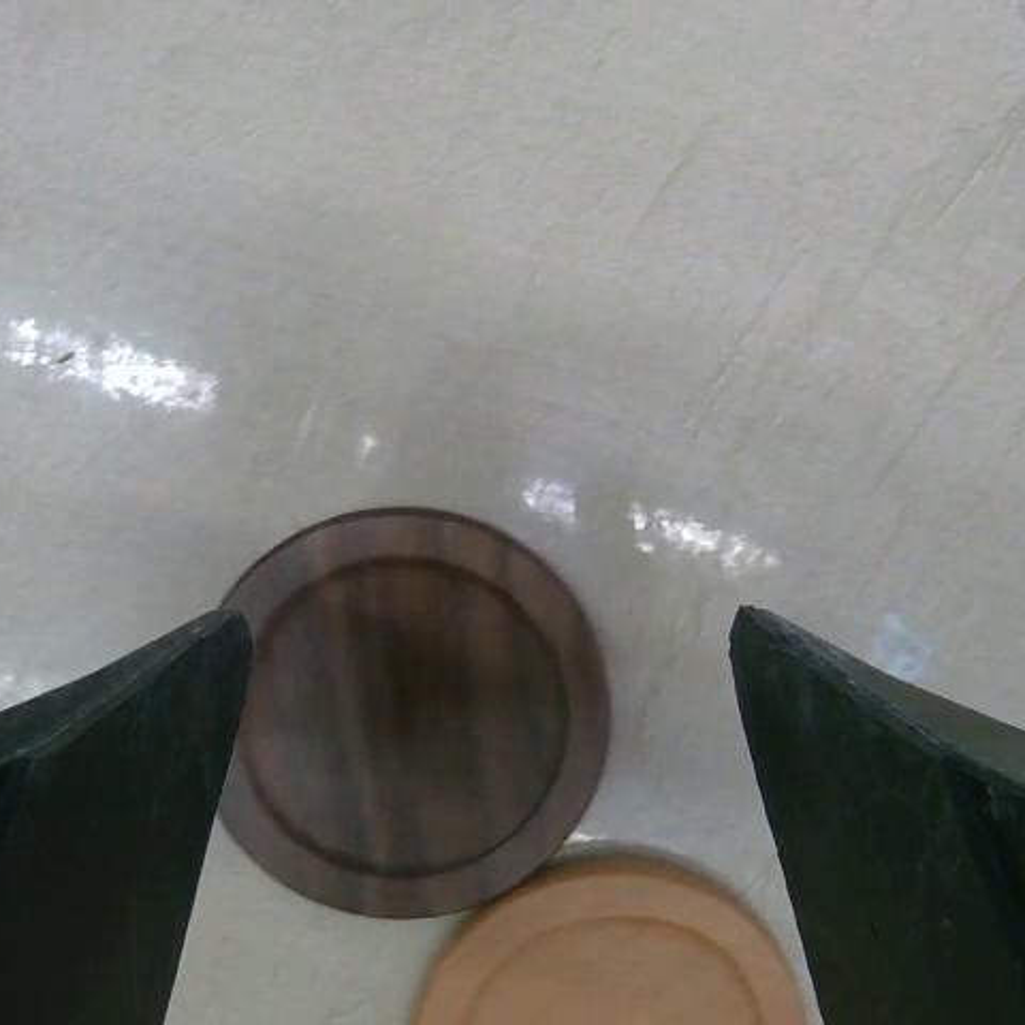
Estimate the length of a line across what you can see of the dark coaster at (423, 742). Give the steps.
Actual size ~ 8.9 cm
Edges: (413, 917), (418, 511)
Size in the image = sqrt((418 - 413)**2 + (917 - 511)**2) = 406 px
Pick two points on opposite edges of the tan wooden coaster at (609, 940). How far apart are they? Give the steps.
Actual size ~ 7.1 cm
Edges: (455, 940), (771, 940)
Size in the image = 771 - 455 = 316 px
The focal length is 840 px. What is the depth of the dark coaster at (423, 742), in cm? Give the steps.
Depth = focal length * actual size / size in the image = 840 * 8.9 / 406 = 18.4 cm
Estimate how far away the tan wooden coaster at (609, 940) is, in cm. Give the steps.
Depth = focal length * actual size / size in the image = 840 * 7.1 / 316 = 18.9 cm
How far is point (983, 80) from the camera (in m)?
0.179
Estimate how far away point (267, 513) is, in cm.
17.9
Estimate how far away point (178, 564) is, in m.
0.179
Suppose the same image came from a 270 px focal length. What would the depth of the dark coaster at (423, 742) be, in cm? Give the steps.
Depth = focal length * actual size / size in the image = 270 * 8.9 / 406 = 5.9 cm
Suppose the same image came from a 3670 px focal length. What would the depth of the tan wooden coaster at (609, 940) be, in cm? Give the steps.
Depth = focal length * actual size / size in the image = 3670 * 7.1 / 316 = 82.5 cm
